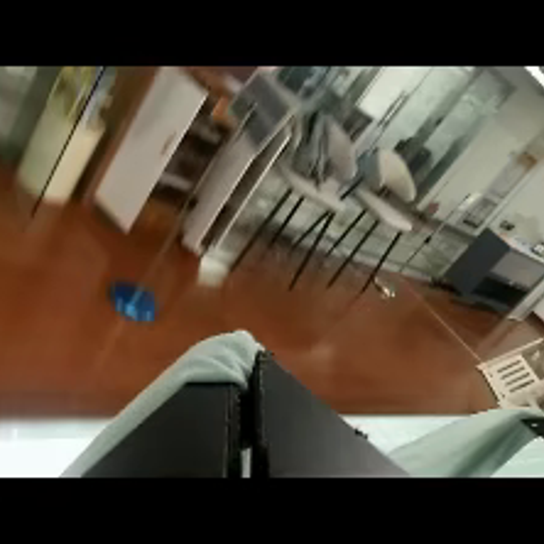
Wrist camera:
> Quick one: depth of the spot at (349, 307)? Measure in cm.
339.8 cm
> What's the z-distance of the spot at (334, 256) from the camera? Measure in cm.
385.6 cm
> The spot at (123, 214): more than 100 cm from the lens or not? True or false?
true
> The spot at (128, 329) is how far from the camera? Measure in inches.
75.7 in
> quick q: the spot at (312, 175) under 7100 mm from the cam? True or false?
true
